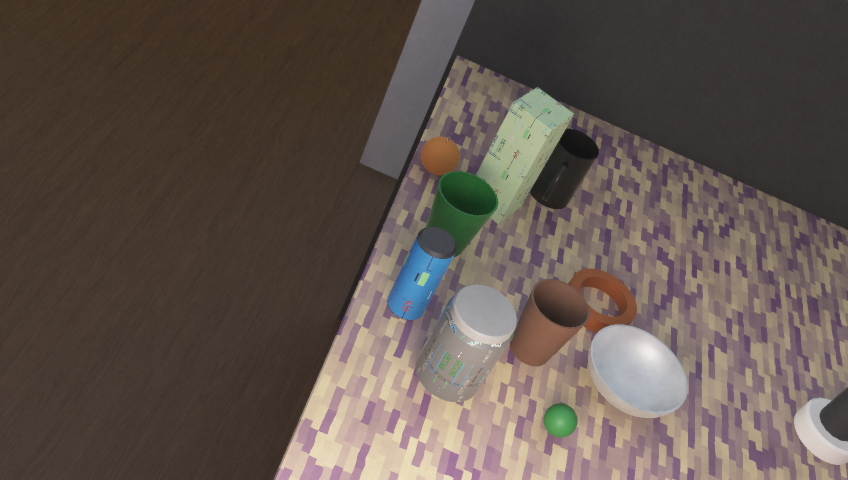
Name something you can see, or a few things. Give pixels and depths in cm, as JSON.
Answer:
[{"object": "mug", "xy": [565, 169], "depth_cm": 139.7}, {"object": "can", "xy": [421, 273], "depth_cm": 113.5}]

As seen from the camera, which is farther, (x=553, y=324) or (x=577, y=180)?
(x=577, y=180)

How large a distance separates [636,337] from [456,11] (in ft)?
4.170

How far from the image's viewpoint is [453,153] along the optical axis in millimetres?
1400

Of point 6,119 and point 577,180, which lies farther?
point 6,119

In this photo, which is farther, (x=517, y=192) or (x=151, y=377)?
(x=151, y=377)

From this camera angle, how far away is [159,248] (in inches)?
87.37

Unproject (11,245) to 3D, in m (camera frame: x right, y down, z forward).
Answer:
(-0.952, 0.013, 2.080)

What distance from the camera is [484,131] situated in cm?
155.9

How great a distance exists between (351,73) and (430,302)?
1.881 metres

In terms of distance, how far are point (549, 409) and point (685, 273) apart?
1.504 ft

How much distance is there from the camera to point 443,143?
4.595ft

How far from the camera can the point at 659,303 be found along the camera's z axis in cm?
140.1

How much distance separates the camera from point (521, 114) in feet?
4.225

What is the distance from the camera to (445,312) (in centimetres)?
107.3

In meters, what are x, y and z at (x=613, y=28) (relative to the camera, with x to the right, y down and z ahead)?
(0.335, -0.374, 1.596)

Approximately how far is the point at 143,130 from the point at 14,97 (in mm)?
338

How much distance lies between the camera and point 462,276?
1296 millimetres
